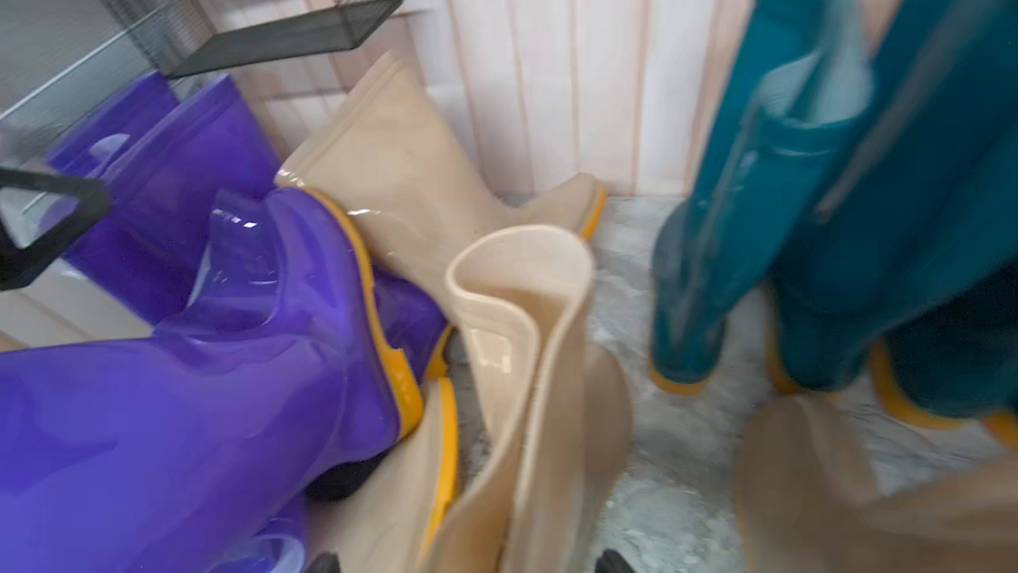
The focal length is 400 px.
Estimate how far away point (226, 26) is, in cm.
58.3
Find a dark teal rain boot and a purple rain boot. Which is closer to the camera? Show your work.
Dark teal rain boot: pixel (796, 98), depth ≈ 18.0 cm
Purple rain boot: pixel (207, 150), depth ≈ 38.9 cm
Comparison: 18.0 < 38.9
Closer to the camera: dark teal rain boot
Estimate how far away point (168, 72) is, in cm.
54.0
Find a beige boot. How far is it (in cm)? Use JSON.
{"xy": [387, 161], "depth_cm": 38.8}
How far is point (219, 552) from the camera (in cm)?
22.1
